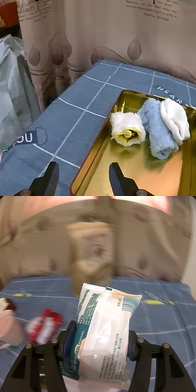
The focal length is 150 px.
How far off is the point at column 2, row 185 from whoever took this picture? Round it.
17 centimetres.

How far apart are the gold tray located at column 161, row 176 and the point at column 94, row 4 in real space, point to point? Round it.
52 centimetres.

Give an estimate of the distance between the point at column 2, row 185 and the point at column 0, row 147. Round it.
46 centimetres.

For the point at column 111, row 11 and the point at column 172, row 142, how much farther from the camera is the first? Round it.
23 centimetres.

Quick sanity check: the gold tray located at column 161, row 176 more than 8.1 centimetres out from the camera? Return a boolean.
True

